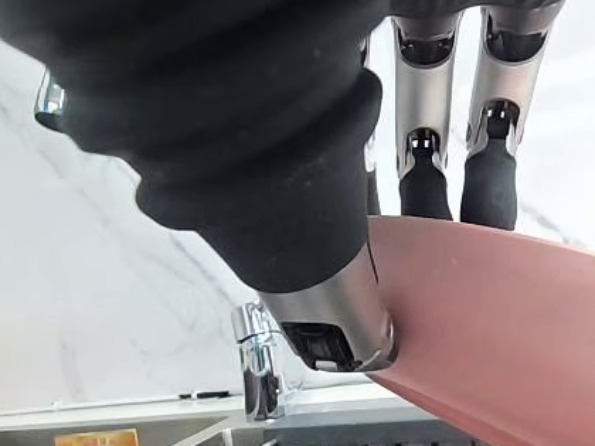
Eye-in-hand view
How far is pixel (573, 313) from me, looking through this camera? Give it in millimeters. About 80 millimeters
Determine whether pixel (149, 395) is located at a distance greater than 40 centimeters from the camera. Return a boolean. True
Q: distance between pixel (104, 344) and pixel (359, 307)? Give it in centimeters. About 60.9 centimeters
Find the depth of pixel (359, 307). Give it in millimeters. About 86 millimeters
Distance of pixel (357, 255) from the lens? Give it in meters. About 0.079 meters
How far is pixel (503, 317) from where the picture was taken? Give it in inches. About 3.4 inches
